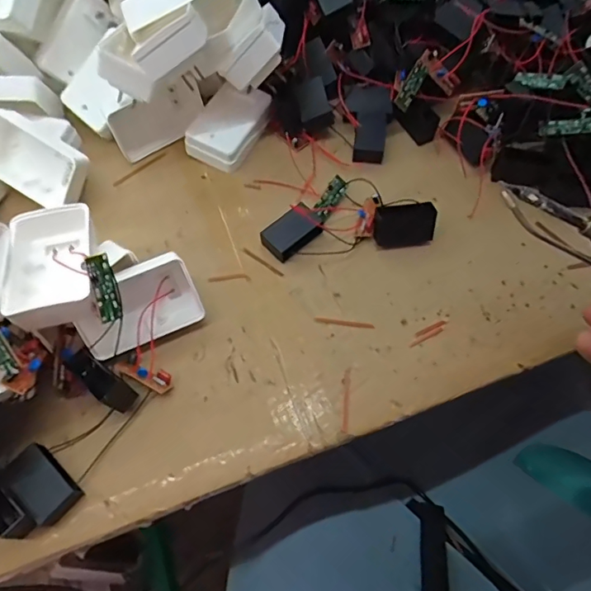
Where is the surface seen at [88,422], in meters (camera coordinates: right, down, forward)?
(-0.155, 0.095, 0.362)

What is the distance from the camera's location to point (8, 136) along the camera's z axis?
435mm

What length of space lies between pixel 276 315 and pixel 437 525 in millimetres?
308

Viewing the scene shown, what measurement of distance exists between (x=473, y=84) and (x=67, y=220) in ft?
1.38

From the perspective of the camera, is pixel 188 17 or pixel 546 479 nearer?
pixel 546 479

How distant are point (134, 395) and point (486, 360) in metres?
0.27

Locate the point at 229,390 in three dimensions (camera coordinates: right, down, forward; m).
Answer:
(-0.050, 0.073, 0.370)

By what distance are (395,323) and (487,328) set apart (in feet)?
0.24

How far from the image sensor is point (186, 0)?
0.38 metres

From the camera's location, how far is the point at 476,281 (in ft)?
1.33

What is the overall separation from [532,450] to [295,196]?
0.28 metres

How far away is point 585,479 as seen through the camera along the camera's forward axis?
0.28 metres

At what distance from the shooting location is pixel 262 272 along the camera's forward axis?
1.357 ft

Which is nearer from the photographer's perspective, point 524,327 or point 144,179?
point 524,327

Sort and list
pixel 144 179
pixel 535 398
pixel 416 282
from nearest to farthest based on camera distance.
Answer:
pixel 416 282
pixel 144 179
pixel 535 398

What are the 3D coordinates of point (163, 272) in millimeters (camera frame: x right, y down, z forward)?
(-106, -18, 389)

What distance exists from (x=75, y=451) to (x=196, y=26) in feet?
1.09

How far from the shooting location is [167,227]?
0.44 metres

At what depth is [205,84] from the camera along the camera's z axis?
48.9 cm

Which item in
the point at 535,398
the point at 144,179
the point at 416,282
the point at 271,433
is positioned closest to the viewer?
the point at 271,433

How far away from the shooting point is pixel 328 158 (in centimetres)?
46.7

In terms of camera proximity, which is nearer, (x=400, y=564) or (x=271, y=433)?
(x=271, y=433)

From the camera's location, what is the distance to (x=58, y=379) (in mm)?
359
